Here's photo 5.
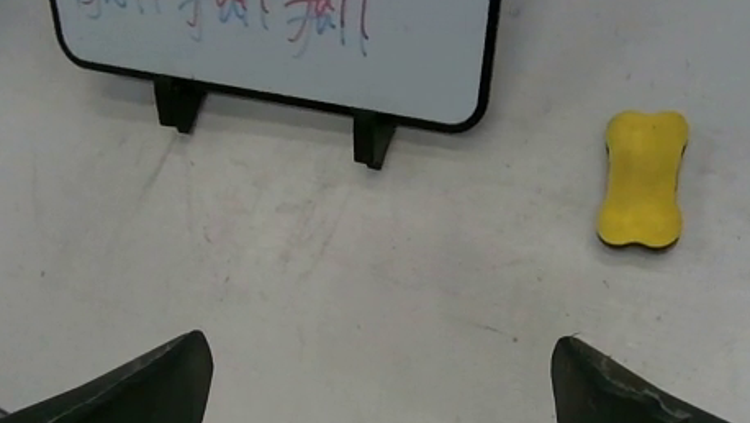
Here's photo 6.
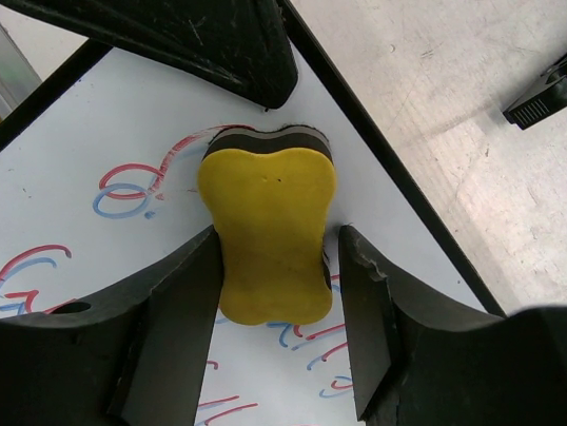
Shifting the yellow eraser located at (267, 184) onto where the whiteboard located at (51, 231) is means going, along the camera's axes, 8 cm to the left, 2 cm down and 2 cm forward.
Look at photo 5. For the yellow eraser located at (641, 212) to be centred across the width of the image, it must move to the left.
